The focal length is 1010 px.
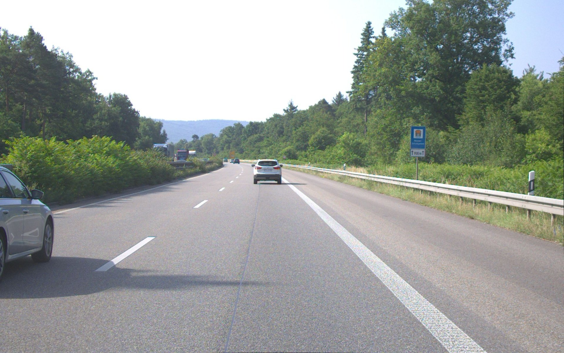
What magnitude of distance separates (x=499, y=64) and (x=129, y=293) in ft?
220

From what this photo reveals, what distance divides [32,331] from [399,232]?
516 inches

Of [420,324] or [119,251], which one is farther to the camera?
[119,251]

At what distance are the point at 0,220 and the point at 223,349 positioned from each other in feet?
15.8

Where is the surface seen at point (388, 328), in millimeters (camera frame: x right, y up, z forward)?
(989, -1403, 9152)

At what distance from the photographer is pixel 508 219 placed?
77.1ft

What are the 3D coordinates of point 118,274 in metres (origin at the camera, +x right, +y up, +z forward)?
(-2.11, -1.31, 13.12)

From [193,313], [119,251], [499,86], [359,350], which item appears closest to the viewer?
[359,350]

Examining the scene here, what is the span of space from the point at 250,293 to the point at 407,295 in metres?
1.78

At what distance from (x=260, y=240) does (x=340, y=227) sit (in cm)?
403

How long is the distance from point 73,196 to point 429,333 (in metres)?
26.5

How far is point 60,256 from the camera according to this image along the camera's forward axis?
15556 mm

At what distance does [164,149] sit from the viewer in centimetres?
7151

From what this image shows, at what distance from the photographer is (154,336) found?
8.59 metres

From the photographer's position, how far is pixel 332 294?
11422mm

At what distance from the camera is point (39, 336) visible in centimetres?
866

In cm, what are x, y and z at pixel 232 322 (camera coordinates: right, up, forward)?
(-45, -138, 940)

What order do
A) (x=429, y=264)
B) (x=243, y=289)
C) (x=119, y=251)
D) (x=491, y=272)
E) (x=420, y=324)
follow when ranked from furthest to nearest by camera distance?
1. (x=119, y=251)
2. (x=429, y=264)
3. (x=491, y=272)
4. (x=243, y=289)
5. (x=420, y=324)

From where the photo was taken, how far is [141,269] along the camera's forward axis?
45.0 feet

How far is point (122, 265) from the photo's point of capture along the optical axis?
1434 centimetres

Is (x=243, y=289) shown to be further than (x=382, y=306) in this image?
Yes

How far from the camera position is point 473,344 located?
843 centimetres
